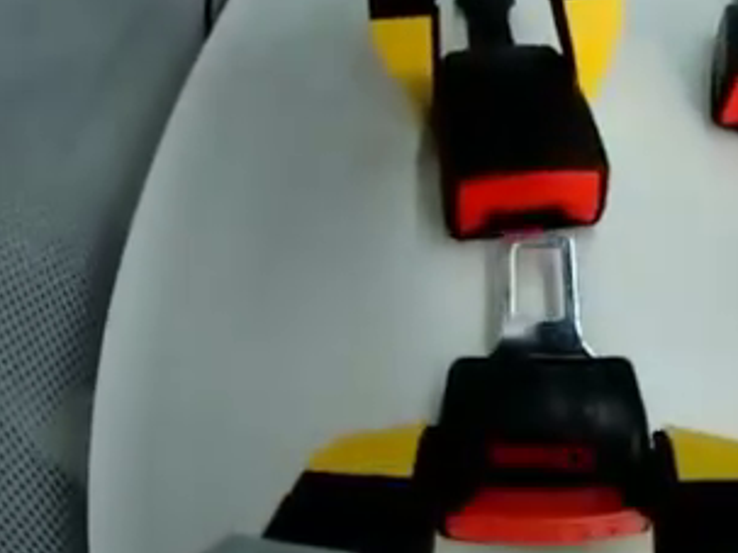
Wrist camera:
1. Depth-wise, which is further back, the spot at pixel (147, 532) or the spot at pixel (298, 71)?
The spot at pixel (298, 71).
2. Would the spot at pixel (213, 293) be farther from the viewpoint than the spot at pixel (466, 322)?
Yep.
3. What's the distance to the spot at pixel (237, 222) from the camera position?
Around 0.184 m.
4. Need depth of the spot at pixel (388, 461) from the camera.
Around 0.097 m.
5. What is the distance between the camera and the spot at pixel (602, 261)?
Around 0.146 m.
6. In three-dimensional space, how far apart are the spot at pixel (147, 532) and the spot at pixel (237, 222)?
Around 0.111 m.
